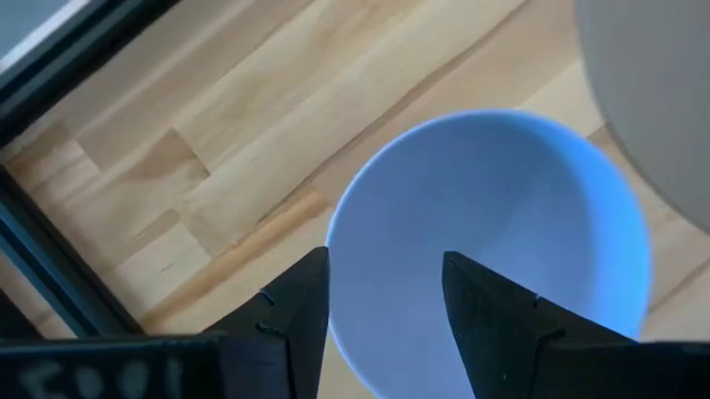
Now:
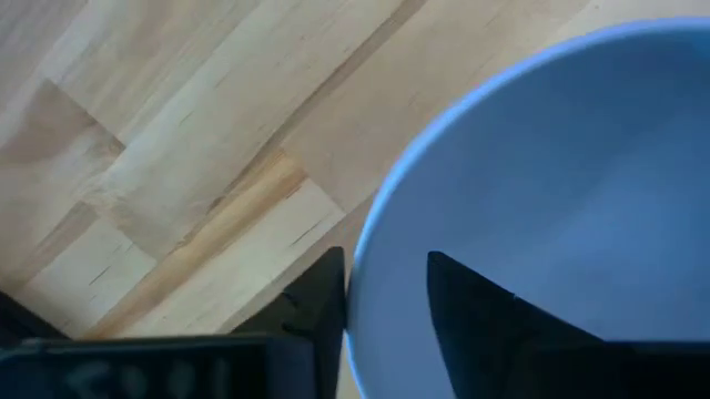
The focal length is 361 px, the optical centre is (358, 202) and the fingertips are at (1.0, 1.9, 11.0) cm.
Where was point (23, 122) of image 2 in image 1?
[149, 153]
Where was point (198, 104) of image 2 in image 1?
[263, 151]
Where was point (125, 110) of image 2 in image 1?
[216, 150]
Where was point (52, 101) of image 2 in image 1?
[172, 141]
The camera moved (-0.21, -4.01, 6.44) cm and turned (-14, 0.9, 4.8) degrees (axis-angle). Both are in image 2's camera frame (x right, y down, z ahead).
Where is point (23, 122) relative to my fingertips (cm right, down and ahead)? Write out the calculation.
Same point in image 1: (149, 153)
Lens distortion: small
With the camera's turn undone = (149, 153) rotated by (14, -0.9, -4.8) degrees = (121, 77)
Disparity in x = 121 − 23 = 98 px
Pixels from centre = 121 − 358 = -237 px
Depth = (focal length × move right − pixels from centre × move ahead) ÷ disparity = (361 × (-0.21) − (-237) × 6.44) ÷ 98 = (-75.81 − (-1526.28)) ÷ 98 = 1450.47 ÷ 98 = 14.8 cm
Right of the camera ≈ -13.9 cm
Down from the camera ≈ -3.3 cm
From the fingertips = (right, down, depth) − fingertips = (-13.9, -3.3, 14.8) − (1.0, 1.9, 11.0) = (-14.9, -5.2, 3.8) cm
Would the fingertips close on that exact spot? no
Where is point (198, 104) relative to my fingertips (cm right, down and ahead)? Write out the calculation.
Same point in image 1: (263, 151)
Lens distortion: small
With the camera's turn undone = (263, 151) rotated by (14, -0.9, -4.8) degrees = (242, 65)
Disparity in x = 242 − 198 = 44 px
Pixels from centre = 242 − 358 = -116 px
Depth = (focal length × move right − pixels from centre × move ahead) ÷ disparity = (361 × (-0.21) − (-116) × 6.44) ÷ 44 = (-75.81 − (-747.04)) ÷ 44 = 671.23 ÷ 44 = 15.3 cm
Right of the camera = (x − centre x) × depth ÷ focal length = (198 − 358) × 15.3 ÷ 361 = -6.8 cm
Down from the camera = (y − centre y) × depth ÷ focal length = (104 − 202) × 15.3 ÷ 361 = -4.2 cm
From the fingertips = (right, down, depth) − fingertips = (-6.8, -4.2, 15.3) − (1.0, 1.9, 11.0) = (-7.8, -6.1, 4.3) cm
Would the fingertips close on that exact spot? no
